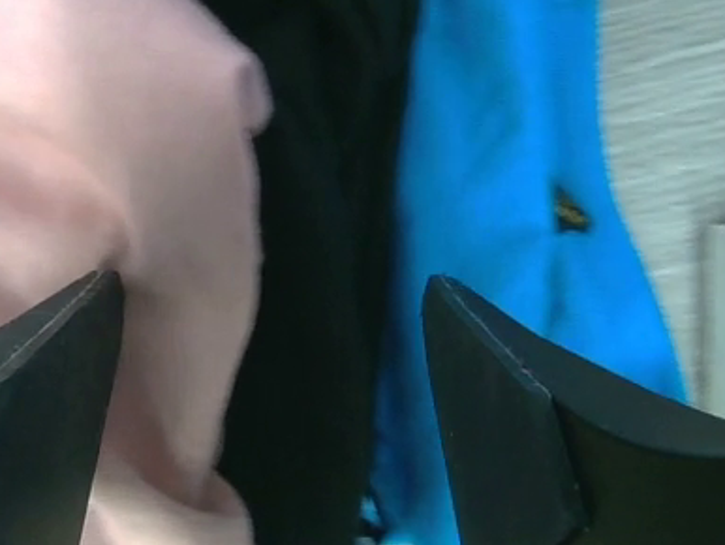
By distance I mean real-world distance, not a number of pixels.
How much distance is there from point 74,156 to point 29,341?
0.129 feet

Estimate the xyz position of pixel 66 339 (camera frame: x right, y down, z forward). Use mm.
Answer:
(-45, 10, 109)

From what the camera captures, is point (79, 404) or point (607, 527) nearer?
point (607, 527)

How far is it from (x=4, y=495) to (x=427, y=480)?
11.1 cm

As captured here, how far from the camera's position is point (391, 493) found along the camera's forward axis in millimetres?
190

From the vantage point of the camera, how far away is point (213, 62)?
0.378 ft

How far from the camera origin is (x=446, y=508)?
0.18 m

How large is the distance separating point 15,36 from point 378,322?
0.330ft

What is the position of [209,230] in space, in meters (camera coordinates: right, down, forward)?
(-0.027, -0.007, 0.126)

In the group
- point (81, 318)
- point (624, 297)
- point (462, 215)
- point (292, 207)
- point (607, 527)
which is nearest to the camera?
point (607, 527)

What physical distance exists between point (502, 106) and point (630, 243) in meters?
0.05

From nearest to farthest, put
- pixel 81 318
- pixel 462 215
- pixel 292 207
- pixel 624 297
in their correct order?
pixel 81 318 → pixel 292 207 → pixel 462 215 → pixel 624 297

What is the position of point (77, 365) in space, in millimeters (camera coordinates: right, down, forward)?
(-45, 15, 115)

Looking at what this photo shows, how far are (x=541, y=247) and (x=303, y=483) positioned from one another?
0.263 ft

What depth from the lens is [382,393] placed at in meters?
0.18

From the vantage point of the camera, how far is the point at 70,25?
11.9 cm

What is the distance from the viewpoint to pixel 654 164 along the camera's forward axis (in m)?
0.20

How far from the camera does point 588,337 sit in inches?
8.07

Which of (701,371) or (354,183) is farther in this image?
(701,371)

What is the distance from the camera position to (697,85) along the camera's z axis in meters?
0.20

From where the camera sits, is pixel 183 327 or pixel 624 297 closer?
pixel 183 327

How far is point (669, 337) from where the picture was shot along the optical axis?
0.682 feet

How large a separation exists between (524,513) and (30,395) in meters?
0.06
